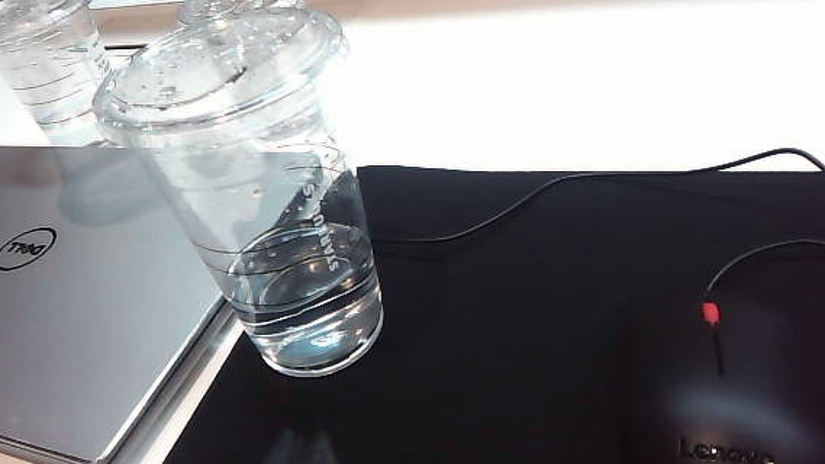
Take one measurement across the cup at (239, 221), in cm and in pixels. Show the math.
Actual size ~ 14.2 cm
Edge pixels: (212, 20), (257, 347)
Size in pixels = sqrt((257 - 212)**2 + (347 - 20)**2) = 330 px
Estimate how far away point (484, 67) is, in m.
0.526
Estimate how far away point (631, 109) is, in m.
0.430
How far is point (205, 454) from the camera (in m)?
0.285
